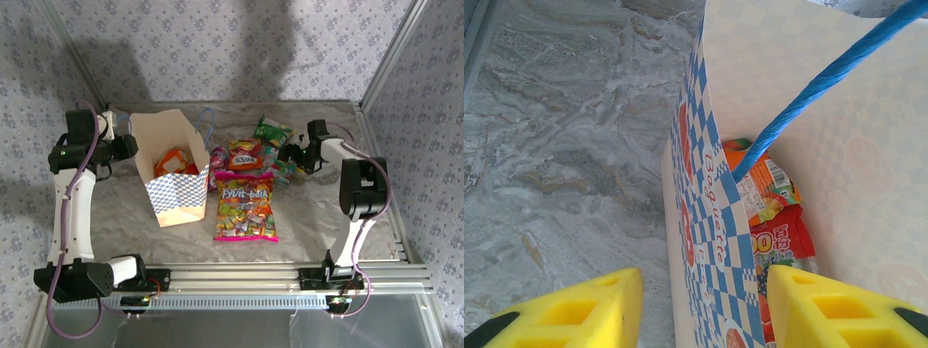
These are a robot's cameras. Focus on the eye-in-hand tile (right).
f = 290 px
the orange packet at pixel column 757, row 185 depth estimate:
0.334 m
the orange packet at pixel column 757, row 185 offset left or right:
right: 0.065 m
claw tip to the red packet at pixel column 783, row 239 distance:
0.242 m
